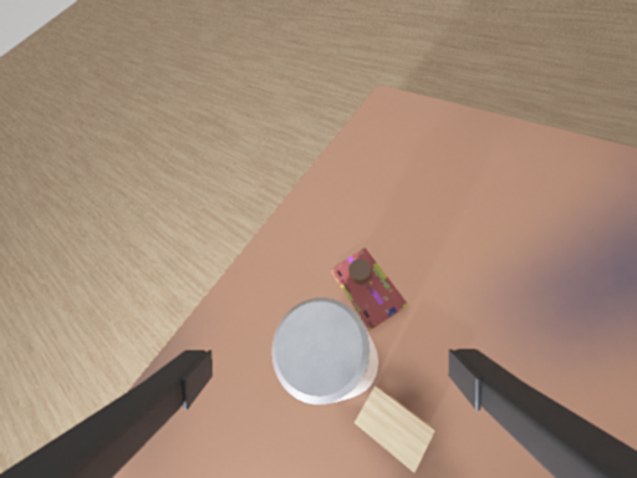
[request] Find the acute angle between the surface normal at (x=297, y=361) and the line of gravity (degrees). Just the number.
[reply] 0
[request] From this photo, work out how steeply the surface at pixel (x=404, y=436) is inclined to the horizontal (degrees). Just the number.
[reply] 0
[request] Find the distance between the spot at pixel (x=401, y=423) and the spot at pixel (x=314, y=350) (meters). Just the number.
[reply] 0.10
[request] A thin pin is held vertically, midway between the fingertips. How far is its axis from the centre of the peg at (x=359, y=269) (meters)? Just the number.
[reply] 0.10
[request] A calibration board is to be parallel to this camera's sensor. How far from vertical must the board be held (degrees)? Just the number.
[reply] 60
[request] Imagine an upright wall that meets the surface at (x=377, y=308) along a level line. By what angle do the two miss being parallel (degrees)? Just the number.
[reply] 90
